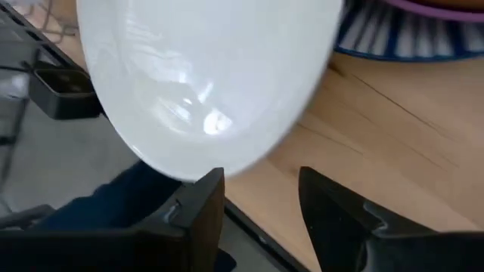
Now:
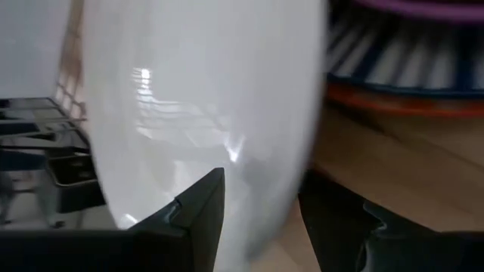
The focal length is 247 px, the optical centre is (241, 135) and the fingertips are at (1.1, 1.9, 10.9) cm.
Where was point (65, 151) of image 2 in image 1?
[48, 63]
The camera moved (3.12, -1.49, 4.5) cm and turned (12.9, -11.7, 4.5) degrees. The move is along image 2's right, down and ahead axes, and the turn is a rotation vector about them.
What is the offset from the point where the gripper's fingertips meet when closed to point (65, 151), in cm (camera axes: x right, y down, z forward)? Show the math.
Same point in image 1: (48, 63)
Lens distortion: small
Without the rotation = (48, 63) rotated by (-12.9, 11.7, -4.5) degrees = (121, 137)
Disparity in x = 121 − 65 = 56 px
Pixels from centre = 121 − 241 = -120 px
Depth = (focal length × move right − pixels from centre × move ahead) ÷ disparity = (247 × 3.12 − (-120) × 4.5) ÷ 56 = (770.64 − (-540)) ÷ 56 = 1310.64 ÷ 56 = 23.4 cm
Right of the camera ≈ -16.9 cm
Down from the camera ≈ 1.6 cm
From the fingertips = (right, down, depth) − fingertips = (-16.9, 1.6, 23.4) − (1.1, 1.9, 10.9) = (-18.0, -0.3, 12.5) cm
Between the fingers? no
